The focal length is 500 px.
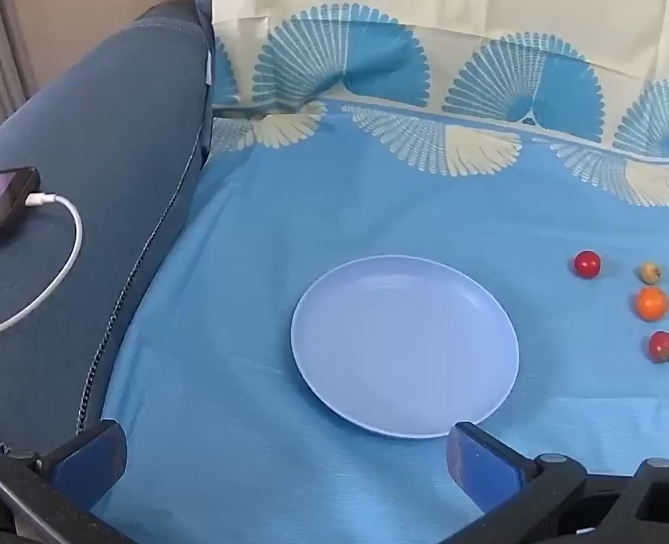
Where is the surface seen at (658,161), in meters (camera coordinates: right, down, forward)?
(0.543, -0.192, 0.682)

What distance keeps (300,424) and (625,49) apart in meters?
0.732

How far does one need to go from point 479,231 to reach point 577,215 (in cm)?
15.2

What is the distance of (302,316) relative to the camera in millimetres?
423

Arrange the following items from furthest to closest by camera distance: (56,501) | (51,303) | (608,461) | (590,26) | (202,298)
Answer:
1. (590,26)
2. (202,298)
3. (608,461)
4. (51,303)
5. (56,501)

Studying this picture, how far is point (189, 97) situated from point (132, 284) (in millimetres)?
283

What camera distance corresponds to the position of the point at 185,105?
57.6 cm

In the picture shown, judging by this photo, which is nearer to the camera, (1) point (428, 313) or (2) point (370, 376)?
(2) point (370, 376)

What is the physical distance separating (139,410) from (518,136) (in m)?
0.635

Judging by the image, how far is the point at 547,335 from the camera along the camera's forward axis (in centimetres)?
44.6

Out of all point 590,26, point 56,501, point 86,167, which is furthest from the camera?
point 590,26

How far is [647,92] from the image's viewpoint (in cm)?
65.5

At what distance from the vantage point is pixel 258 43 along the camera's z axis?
0.636m

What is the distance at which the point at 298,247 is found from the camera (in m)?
0.511

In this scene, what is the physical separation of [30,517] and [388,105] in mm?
706

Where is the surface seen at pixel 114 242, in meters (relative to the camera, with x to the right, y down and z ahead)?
(-0.188, -0.028, 0.395)

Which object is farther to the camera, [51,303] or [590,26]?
[590,26]

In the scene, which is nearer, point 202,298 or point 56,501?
point 56,501

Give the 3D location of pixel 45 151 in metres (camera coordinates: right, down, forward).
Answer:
(-0.246, -0.109, 0.365)

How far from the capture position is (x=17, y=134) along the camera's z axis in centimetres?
38.1

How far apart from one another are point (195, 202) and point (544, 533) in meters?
0.561

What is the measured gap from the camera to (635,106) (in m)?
0.670

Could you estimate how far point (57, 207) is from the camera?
32.2 cm
